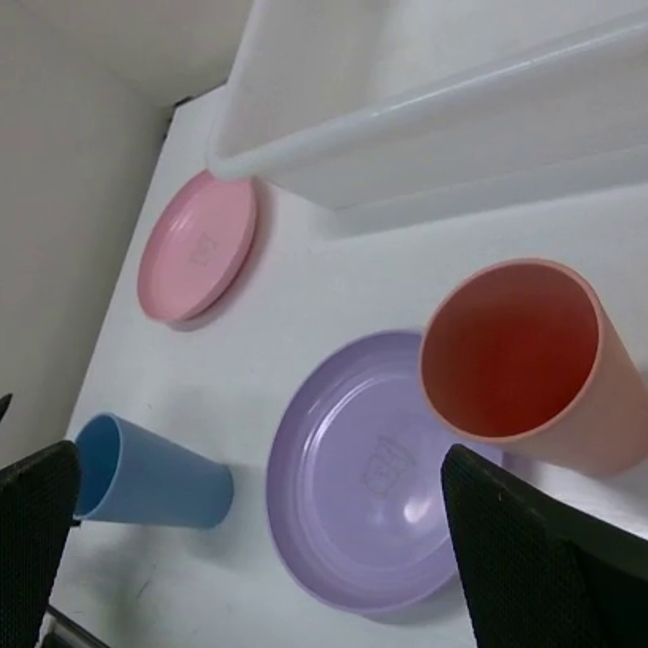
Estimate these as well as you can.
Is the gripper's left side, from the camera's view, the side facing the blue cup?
Yes.

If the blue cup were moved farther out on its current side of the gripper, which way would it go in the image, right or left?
Left.

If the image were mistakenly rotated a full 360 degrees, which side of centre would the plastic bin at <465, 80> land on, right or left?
Right.

